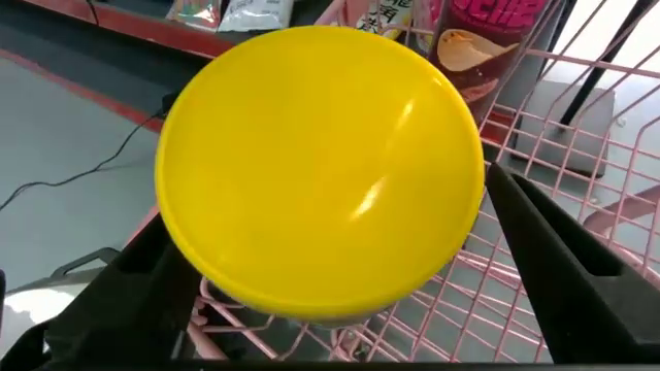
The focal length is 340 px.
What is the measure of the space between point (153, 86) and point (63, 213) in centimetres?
52.2

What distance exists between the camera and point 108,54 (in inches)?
50.57

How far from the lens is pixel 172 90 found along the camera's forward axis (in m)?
1.12

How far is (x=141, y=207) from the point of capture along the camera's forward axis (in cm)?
108.8

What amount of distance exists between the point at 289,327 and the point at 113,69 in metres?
1.11

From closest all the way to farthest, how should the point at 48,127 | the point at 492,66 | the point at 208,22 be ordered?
the point at 492,66 → the point at 208,22 → the point at 48,127

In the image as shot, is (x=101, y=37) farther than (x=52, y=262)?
Yes

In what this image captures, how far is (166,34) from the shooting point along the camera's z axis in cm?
63.9

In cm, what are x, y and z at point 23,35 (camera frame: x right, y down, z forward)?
(-133.7, -66.3, 150.2)

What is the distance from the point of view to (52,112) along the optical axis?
1.36 meters

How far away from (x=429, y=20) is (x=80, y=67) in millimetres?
1409

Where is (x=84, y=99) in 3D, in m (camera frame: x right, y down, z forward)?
(-0.964, -0.343, 1.347)

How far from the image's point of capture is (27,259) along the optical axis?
3.559ft

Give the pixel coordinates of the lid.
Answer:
(320,170)

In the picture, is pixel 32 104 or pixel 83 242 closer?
pixel 83 242

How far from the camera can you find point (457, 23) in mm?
221

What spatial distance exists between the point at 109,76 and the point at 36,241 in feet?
2.01

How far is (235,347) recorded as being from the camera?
80.6 cm
